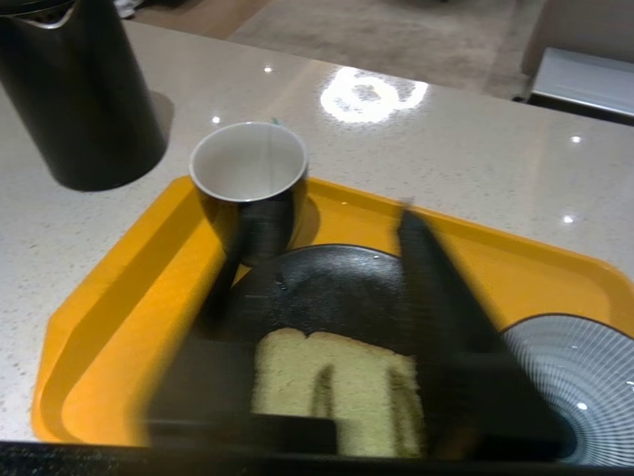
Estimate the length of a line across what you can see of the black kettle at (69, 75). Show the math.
Actual size ~ 12.2 cm
Opposite edges: (14, 107), (129, 42)
Apparent size = sqrt((129 - 14)**2 + (107 - 42)**2) = 132 px
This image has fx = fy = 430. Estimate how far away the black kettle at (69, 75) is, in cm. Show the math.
Depth = focal length * actual size / apparent size = 430 * 12.2 / 132 = 39.7 cm
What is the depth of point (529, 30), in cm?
227.1
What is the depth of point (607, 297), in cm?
34.3
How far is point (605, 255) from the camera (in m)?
0.374
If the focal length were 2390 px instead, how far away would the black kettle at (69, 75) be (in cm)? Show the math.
Depth = focal length * actual size / apparent size = 2390 * 12.2 / 132 = 220.9 cm
